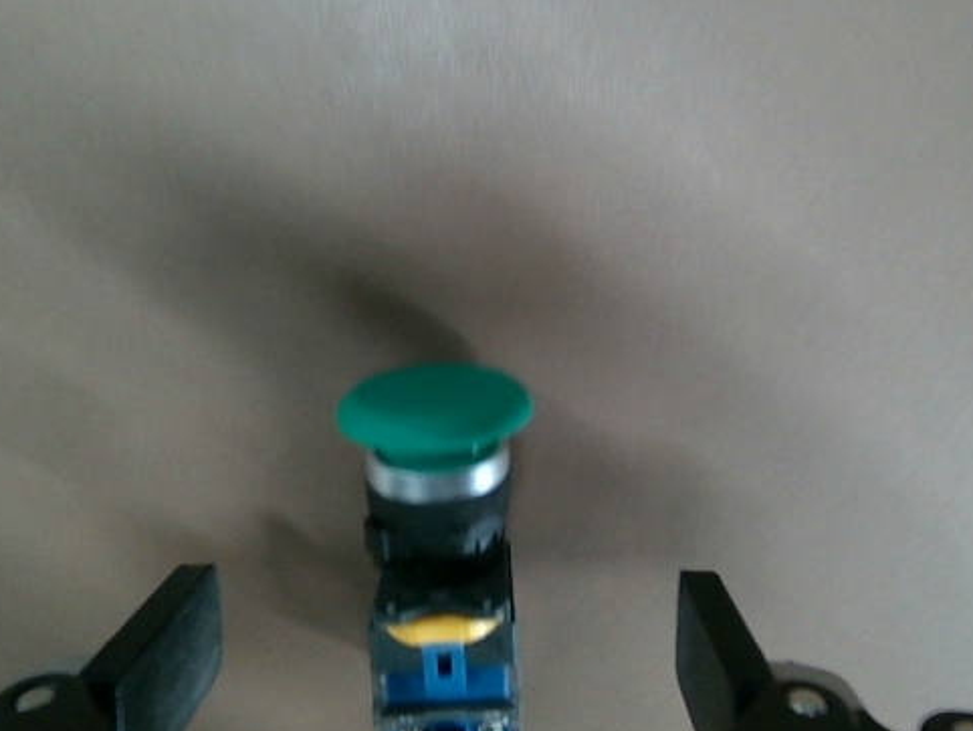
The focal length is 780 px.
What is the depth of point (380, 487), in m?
0.15
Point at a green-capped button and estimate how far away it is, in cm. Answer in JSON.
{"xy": [433, 414], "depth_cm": 15.1}
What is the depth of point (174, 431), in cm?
17.2
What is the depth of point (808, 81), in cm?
16.3
